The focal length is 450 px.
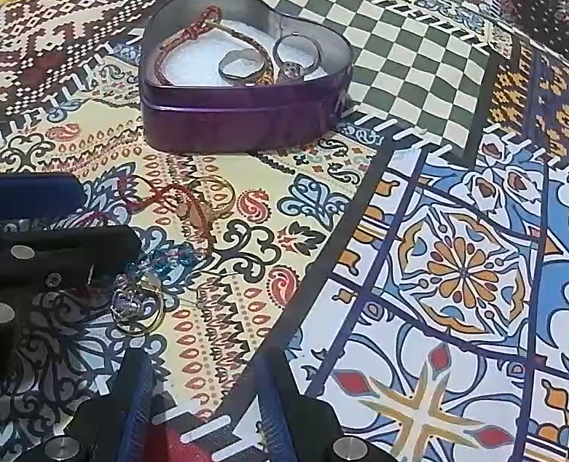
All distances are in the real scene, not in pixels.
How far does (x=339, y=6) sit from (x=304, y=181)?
14.1cm

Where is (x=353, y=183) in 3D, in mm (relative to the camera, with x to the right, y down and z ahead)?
(30, -20, 191)

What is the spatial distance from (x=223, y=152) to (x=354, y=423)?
12.3 centimetres

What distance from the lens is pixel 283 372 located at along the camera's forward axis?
0.353ft

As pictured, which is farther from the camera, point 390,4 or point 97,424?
point 390,4

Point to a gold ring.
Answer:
(137, 307)

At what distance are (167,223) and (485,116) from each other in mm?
178

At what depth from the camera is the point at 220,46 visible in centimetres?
20.1

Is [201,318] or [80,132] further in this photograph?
[80,132]

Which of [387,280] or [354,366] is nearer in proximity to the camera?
[354,366]

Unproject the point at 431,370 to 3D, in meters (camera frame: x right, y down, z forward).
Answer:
(0.049, 0.043, 0.135)

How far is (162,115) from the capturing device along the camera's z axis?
0.173m

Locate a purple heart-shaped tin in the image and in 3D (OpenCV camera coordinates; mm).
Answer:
[235, 118], at (-19, -46, 178)

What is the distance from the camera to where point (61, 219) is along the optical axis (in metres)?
0.158

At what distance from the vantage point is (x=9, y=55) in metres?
0.243

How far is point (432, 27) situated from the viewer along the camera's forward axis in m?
0.253

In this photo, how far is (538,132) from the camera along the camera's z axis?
228 millimetres

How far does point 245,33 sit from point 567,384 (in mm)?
204

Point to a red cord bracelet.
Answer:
(173,202)

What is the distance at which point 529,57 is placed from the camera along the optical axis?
0.855ft
